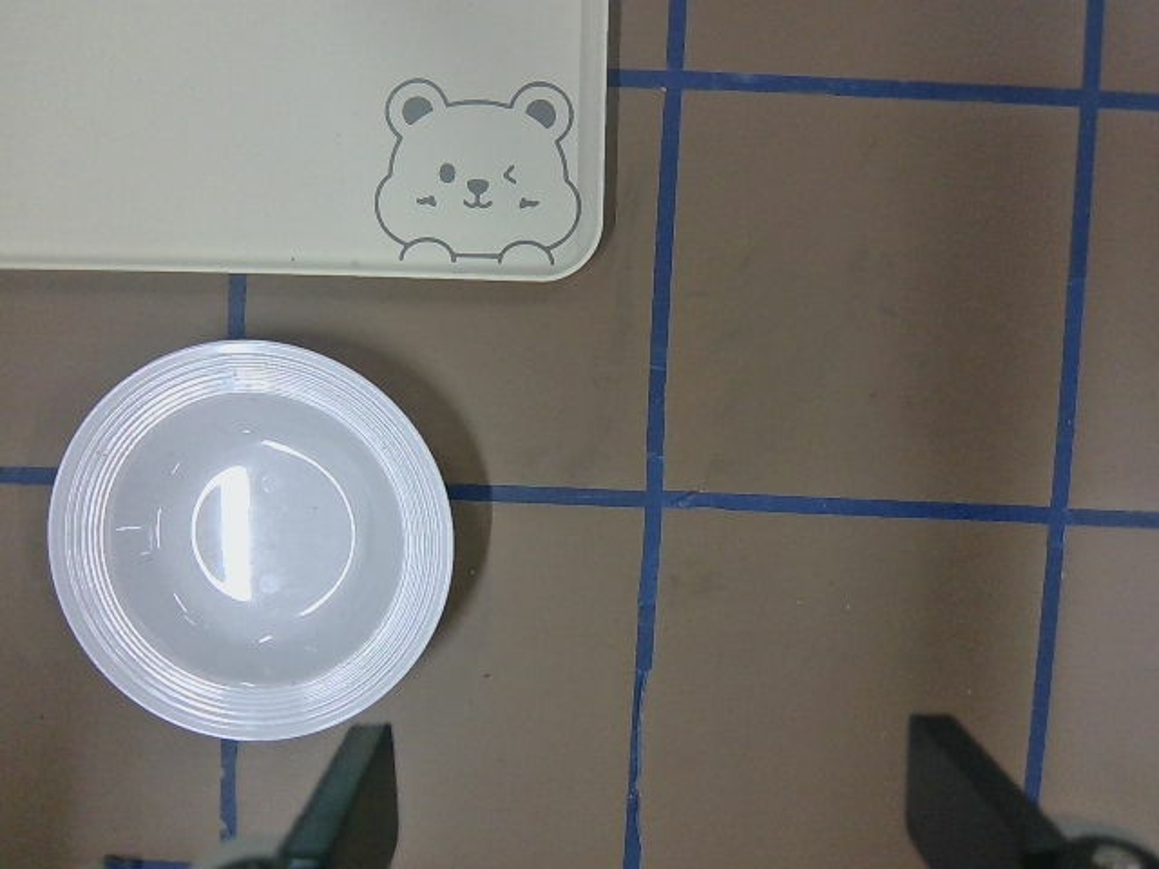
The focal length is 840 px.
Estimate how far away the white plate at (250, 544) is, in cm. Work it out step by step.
Actual size ≈ 22.1 cm
Edge pixels: (49, 539), (451, 539)
Size in pixels = 451 − 49 = 402 px
Depth = focal length × actual size ÷ size in pixels = 840 × 22.1 ÷ 402 = 46.2 cm
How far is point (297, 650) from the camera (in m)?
0.48
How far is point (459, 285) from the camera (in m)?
0.48
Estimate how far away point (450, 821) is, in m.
0.51
